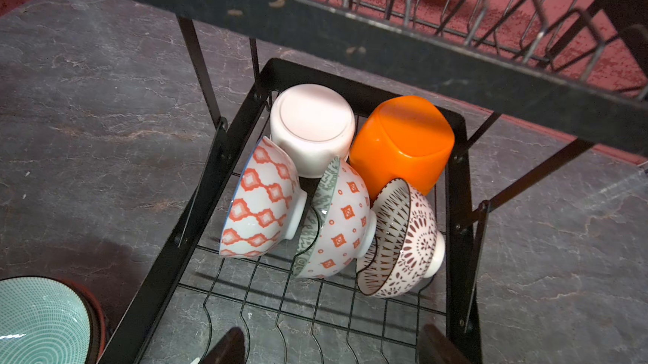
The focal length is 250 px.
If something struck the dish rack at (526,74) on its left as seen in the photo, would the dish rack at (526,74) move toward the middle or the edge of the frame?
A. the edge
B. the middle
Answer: A
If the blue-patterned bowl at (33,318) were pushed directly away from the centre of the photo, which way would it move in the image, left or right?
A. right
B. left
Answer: B
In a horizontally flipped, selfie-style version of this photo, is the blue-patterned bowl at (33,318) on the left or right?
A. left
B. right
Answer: B
